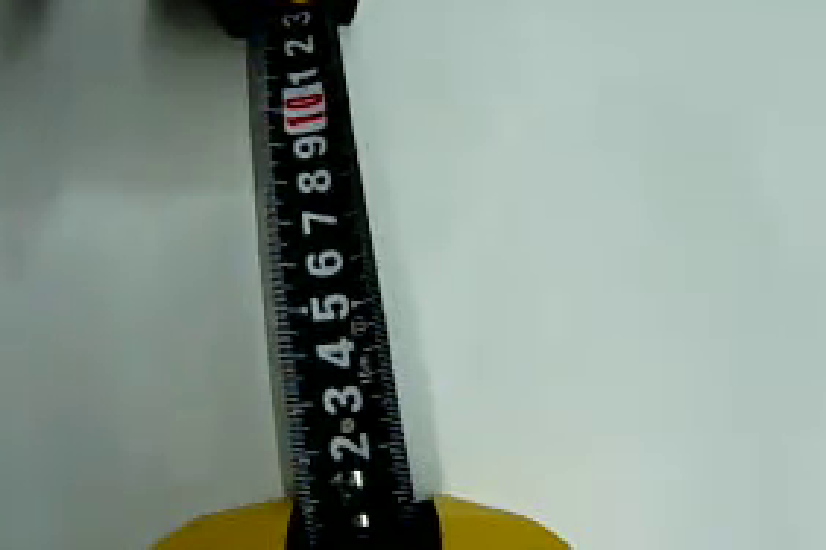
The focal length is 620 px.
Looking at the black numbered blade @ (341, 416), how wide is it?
2.1 centimeters
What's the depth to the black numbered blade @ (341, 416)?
11.1 centimeters
